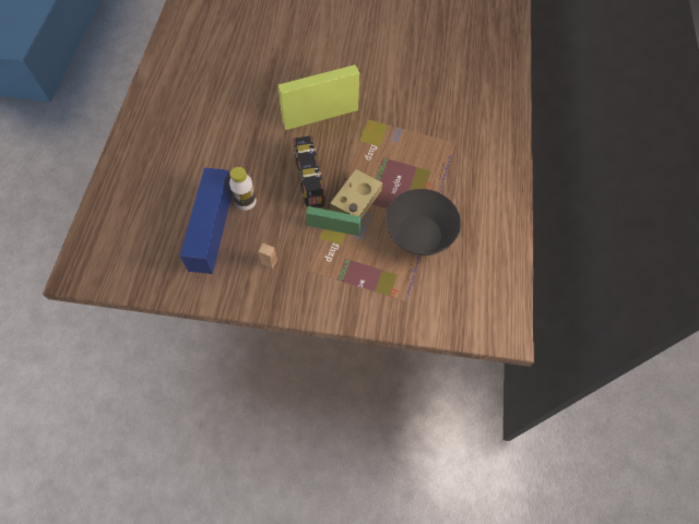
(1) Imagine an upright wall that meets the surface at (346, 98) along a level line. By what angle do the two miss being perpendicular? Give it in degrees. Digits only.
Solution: 90
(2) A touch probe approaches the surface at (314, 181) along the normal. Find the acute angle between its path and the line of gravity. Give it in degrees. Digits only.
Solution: 0
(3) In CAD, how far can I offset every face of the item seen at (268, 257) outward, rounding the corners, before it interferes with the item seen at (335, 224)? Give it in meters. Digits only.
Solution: 0.099
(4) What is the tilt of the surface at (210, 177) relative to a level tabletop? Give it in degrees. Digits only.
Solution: 0
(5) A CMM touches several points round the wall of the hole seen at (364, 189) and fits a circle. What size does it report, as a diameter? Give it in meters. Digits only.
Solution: 0.031
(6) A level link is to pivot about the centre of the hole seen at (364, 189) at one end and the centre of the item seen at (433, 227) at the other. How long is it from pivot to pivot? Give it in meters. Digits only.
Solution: 0.149
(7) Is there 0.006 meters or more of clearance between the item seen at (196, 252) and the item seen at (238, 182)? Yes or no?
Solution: yes
